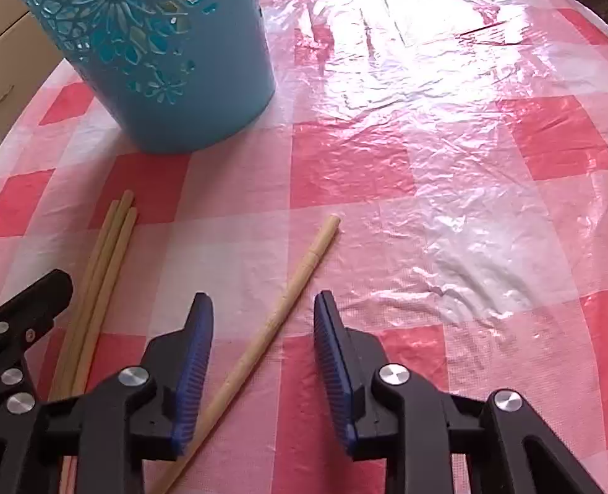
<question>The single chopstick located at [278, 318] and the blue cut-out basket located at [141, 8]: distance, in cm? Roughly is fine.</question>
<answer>Somewhere around 13 cm.</answer>
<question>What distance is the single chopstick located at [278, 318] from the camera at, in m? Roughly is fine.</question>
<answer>It's about 0.13 m away.</answer>
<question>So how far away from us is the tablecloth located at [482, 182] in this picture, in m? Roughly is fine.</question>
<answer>Somewhere near 0.15 m.</answer>
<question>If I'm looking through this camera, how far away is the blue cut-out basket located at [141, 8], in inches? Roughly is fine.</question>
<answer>5 in from the camera.</answer>
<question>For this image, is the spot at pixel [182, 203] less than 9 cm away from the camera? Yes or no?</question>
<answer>No.</answer>
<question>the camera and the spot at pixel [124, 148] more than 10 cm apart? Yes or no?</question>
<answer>Yes.</answer>
